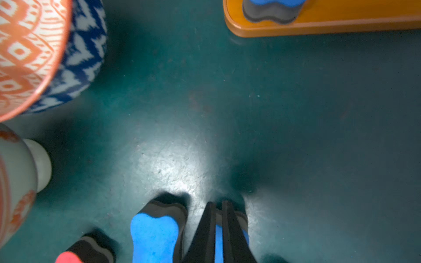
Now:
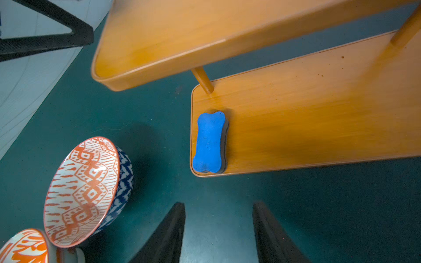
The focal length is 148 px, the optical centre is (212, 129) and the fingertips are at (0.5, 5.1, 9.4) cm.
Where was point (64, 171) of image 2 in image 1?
out of view
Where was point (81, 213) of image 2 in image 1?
[6, 80]
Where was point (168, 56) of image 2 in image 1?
out of view
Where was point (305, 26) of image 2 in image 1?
out of view
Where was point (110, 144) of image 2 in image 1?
out of view
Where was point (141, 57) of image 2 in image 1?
out of view
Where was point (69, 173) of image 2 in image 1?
out of view
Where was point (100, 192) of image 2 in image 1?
[37, 51]
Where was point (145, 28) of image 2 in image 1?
out of view
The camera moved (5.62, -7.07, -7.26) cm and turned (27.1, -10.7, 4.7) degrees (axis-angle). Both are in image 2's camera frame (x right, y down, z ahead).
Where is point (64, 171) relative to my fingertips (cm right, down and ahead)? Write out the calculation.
Same point in image 1: out of view, so can't triangulate
Estimated depth ≈ 20.6 cm
Right of the camera ≈ -20.7 cm
Down from the camera ≈ 5.6 cm
Offset = (right, down, depth) - fingertips = (-20.7, 5.6, 20.6) - (0.5, 5.1, 9.4) = (-21.2, 0.5, 11.2) cm
Between the fingers? no
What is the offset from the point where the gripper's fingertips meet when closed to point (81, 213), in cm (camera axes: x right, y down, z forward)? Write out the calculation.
Same point in image 1: (6, 80)
Lens distortion: small, but non-square pixels can throw off triangulation
Estimated depth ≈ 20.0 cm
Right of the camera ≈ -17.8 cm
Down from the camera ≈ 10.7 cm
Offset = (right, down, depth) - fingertips = (-17.8, 10.7, 20.0) - (0.5, 5.1, 9.4) = (-18.3, 5.6, 10.6) cm
Between the fingers? no
